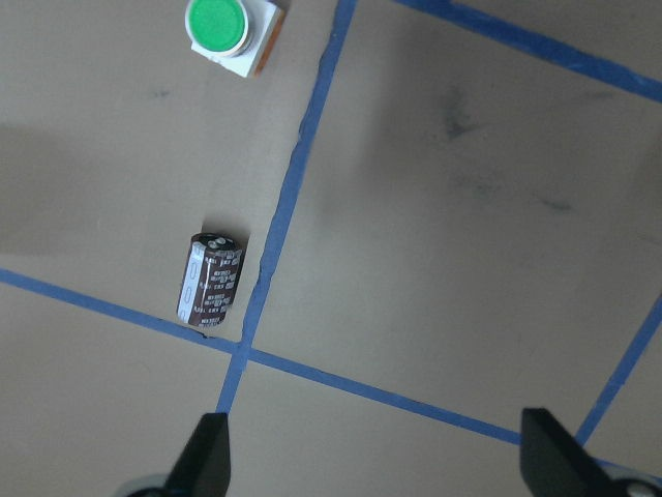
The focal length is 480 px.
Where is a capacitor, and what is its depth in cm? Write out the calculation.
Location: (209, 281)
Edges: (199, 327), (220, 235)
Span in pixels = √((220 − 199)² + (327 − 235)²) = 94 px
Actual span ≈ 5.6 cm
Depth = focal length × actual span / span in pixels = 480 × 5.6 / 94 = 28.6 cm
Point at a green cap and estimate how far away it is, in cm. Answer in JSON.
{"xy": [222, 25], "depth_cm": 20.0}
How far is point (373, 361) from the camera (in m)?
0.321
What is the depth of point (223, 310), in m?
0.292
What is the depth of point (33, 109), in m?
0.280
